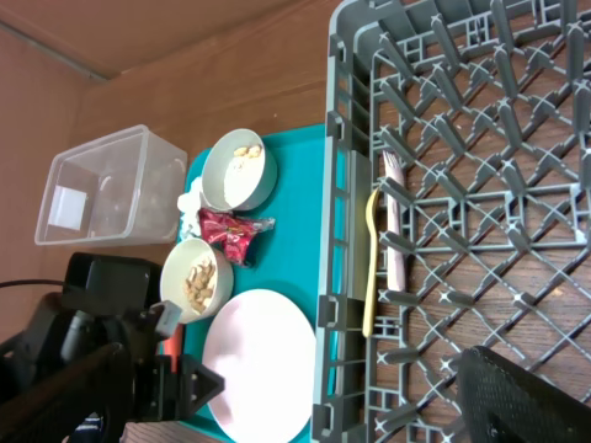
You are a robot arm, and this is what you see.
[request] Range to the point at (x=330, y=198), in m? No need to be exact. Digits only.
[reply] 0.39
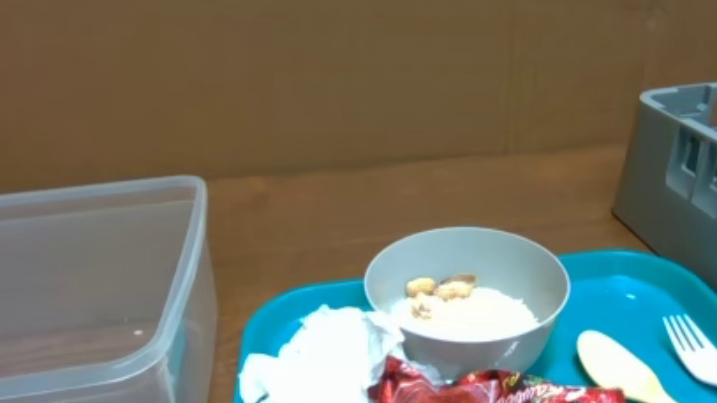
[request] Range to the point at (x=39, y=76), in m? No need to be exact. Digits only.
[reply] 0.57
